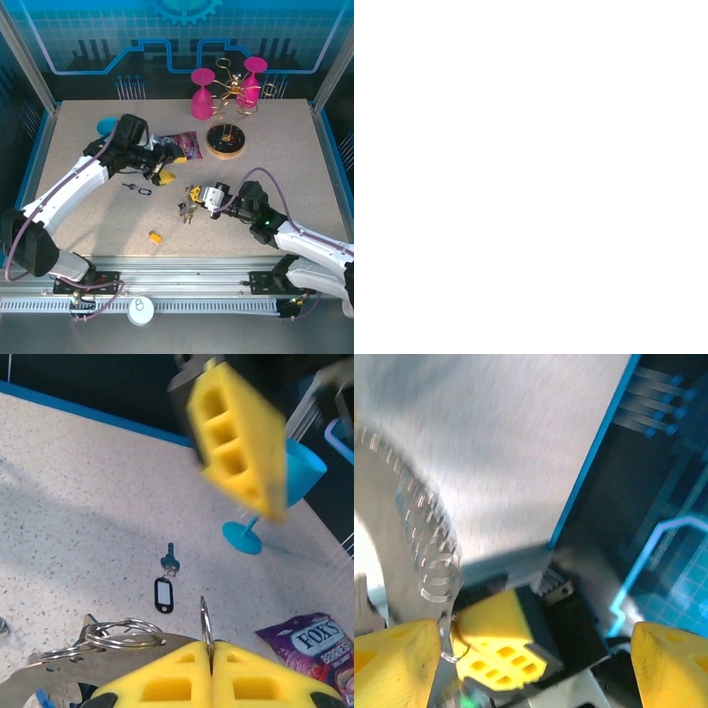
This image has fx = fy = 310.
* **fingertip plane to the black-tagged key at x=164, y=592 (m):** 0.227
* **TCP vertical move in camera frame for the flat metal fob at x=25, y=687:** down
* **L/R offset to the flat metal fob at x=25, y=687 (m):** left 0.083
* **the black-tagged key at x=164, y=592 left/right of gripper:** left
